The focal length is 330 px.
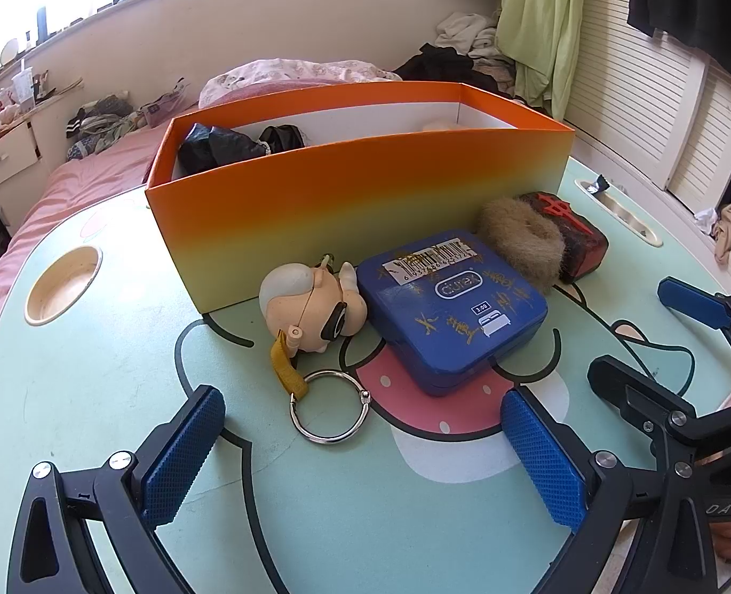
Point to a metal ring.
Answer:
[330,406]

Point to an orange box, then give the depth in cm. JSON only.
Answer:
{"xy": [363, 189], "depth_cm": 12.9}

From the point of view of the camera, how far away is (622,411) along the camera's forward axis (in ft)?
0.310

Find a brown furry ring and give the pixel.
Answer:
[523,243]

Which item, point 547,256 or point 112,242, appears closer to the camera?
point 547,256

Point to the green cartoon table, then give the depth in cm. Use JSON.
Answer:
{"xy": [96, 376], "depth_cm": 11.3}

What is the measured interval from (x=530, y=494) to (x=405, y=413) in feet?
0.184

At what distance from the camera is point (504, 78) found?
0.978 m

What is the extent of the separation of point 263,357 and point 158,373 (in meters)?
0.049

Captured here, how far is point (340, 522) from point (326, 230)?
111 mm

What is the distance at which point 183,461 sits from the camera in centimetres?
7.3

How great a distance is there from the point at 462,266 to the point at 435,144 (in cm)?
5.3

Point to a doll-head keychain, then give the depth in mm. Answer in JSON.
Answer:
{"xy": [310, 309], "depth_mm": 111}

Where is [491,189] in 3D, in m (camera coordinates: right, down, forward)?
(0.067, -0.057, 0.160)

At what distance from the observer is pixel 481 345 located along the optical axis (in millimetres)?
110

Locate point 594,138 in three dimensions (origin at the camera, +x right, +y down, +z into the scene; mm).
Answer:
(786, -540, 822)

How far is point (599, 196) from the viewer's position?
254 millimetres

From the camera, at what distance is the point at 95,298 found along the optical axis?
146 mm

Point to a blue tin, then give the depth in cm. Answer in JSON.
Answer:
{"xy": [451, 304], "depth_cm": 12.1}

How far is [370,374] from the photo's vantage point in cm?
12.4

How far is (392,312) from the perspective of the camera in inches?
4.68

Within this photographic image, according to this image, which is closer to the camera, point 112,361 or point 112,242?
point 112,361

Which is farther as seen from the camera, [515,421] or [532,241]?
[532,241]
